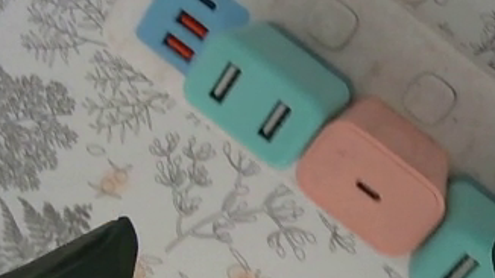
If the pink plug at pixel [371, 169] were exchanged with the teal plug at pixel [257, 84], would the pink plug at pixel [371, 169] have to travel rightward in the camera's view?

No.

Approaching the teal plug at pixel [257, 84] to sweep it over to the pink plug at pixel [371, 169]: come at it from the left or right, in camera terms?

Left.

